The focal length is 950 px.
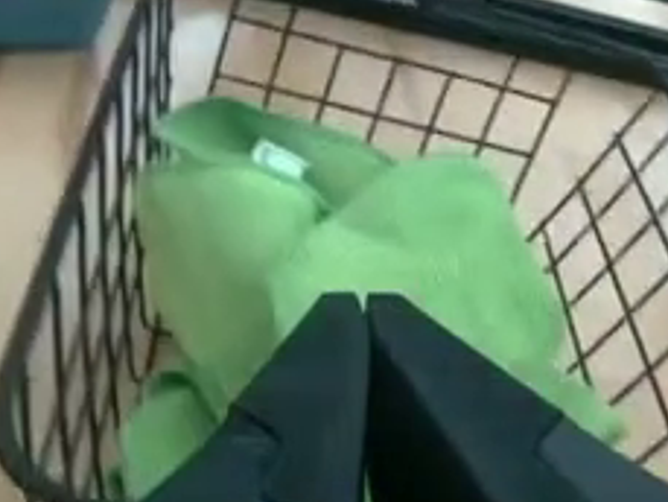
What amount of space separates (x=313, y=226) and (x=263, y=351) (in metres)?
0.05

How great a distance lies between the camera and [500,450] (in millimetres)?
71

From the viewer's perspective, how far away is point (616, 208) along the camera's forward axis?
21.58 inches

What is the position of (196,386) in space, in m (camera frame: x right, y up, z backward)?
(-0.043, -0.041, -0.295)

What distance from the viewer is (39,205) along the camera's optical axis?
404 millimetres

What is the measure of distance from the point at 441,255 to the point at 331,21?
363 millimetres

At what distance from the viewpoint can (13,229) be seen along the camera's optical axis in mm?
388

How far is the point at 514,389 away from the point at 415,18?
577 mm

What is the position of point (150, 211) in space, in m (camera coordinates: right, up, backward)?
(-0.058, 0.013, -0.294)

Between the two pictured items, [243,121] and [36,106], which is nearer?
[243,121]

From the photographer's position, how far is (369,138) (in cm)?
50.6

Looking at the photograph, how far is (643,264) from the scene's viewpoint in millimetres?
512

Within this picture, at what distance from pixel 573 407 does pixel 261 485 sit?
0.891 feet

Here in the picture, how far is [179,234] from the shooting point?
0.28m

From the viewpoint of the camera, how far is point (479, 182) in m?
0.33

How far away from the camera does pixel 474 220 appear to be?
307 millimetres

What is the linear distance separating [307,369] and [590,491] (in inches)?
1.07

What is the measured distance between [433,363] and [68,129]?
393mm

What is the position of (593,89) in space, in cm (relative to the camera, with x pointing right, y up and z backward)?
(17.9, 11.3, -65.8)
